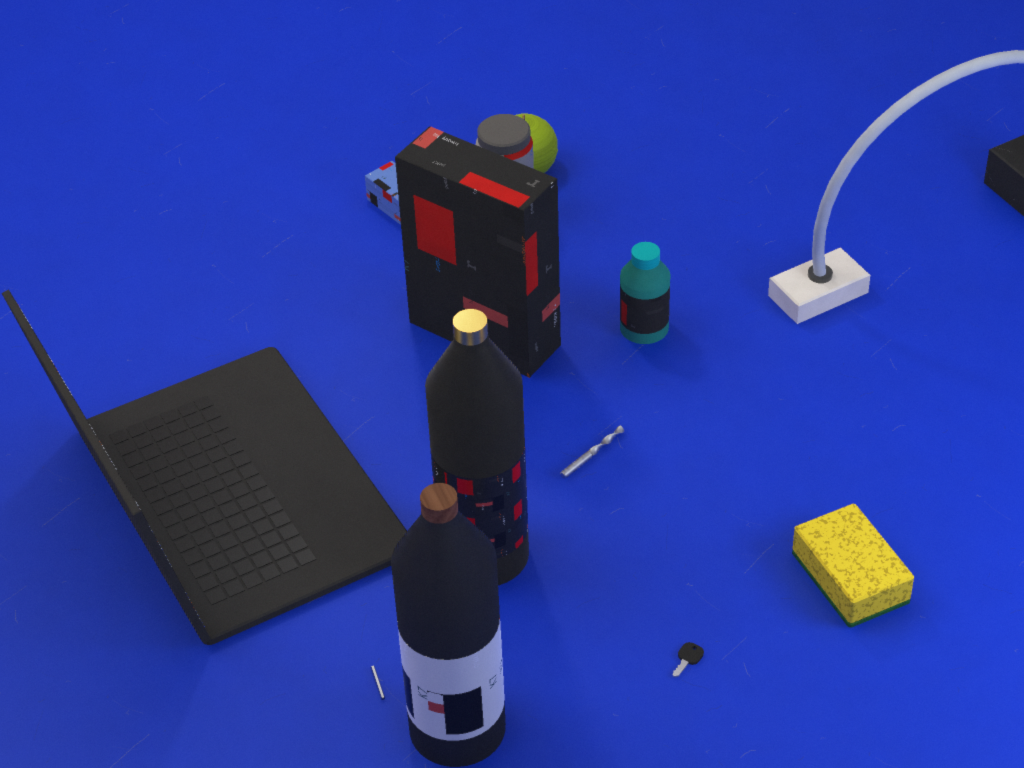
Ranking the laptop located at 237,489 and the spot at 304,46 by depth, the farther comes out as the spot at 304,46.
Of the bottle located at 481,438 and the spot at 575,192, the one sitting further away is the spot at 575,192.
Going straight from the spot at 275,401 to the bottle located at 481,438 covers 0.4 meters.
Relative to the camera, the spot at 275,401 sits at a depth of 2.2 meters.
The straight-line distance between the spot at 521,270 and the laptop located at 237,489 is 0.4 meters.
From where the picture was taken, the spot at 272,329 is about 2.3 meters away.
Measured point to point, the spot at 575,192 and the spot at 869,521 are 0.6 meters apart.
